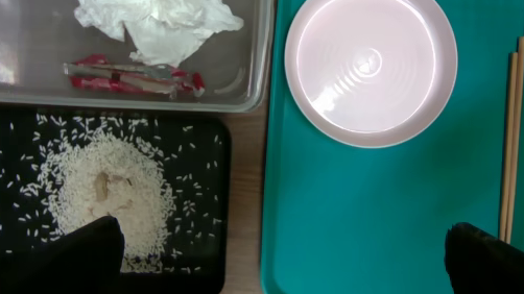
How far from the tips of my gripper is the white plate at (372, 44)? approximately 31.9 cm
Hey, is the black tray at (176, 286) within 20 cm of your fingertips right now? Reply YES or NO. NO
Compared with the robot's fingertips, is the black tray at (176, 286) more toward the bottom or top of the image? bottom
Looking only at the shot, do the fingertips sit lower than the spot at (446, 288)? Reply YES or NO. NO
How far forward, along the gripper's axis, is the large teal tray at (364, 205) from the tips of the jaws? approximately 22.9 cm
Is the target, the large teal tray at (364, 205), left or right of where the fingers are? right
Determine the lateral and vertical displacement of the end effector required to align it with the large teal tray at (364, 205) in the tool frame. right by 8.9 cm, down by 18.6 cm
